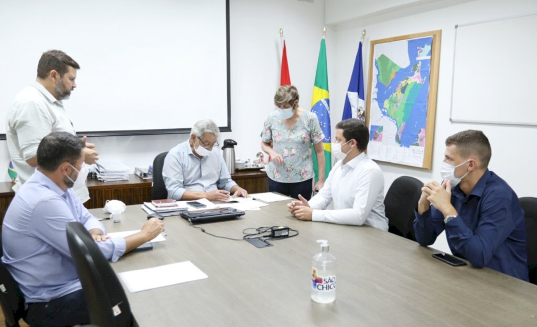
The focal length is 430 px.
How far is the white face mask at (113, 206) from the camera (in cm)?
262.1
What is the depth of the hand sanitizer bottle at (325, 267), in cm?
147.1
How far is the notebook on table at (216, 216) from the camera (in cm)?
254.9
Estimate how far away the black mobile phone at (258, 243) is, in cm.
213.1
